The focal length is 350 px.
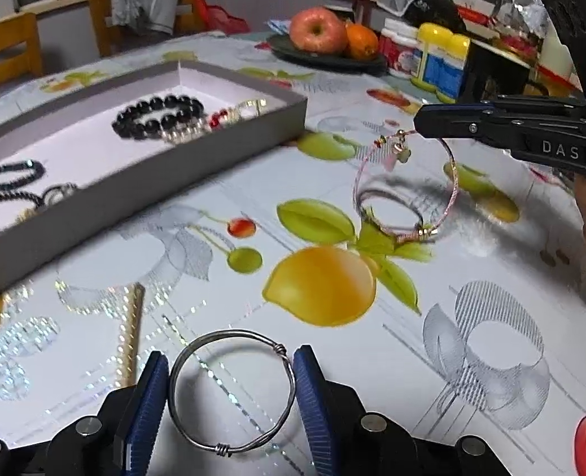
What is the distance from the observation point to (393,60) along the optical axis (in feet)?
1.710

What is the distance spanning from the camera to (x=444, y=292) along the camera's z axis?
0.186 m

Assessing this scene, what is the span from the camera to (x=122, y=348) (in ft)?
0.444

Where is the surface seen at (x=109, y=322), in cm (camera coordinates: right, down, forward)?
(-8.6, 3.9, 14.5)

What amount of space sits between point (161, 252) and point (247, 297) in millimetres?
57

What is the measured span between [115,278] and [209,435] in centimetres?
9.7

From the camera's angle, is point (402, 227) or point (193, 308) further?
point (402, 227)

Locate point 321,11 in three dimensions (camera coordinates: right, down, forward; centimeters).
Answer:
(5.7, -33.9, 44.0)

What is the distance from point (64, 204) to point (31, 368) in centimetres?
8.7

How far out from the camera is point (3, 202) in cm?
19.6

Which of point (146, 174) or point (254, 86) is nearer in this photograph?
point (146, 174)

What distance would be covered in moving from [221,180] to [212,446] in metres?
0.175

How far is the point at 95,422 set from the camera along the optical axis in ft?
0.215

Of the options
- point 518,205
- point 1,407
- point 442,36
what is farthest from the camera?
point 442,36

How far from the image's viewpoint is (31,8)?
76.3 cm

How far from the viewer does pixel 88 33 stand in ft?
3.164

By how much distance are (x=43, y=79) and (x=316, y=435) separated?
63.2cm

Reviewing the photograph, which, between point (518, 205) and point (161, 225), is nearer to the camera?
point (161, 225)

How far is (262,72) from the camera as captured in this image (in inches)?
17.70

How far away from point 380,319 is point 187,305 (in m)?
0.096

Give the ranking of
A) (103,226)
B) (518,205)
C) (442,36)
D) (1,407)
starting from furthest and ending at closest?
(442,36), (518,205), (103,226), (1,407)

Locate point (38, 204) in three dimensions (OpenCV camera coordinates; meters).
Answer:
(-0.174, -0.028, 0.194)

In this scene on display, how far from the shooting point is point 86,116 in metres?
0.302
